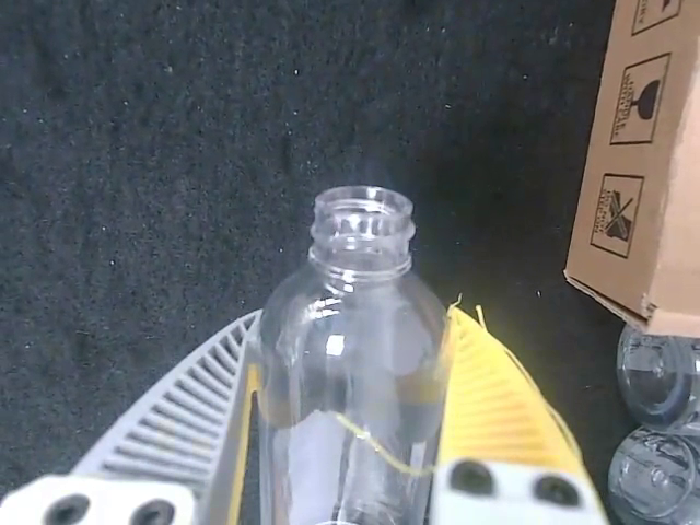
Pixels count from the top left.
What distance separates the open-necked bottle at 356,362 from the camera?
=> 102 mm
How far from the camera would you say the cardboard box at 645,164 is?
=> 131 mm
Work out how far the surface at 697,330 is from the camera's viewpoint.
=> 125 mm
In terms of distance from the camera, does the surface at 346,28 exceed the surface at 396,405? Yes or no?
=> yes
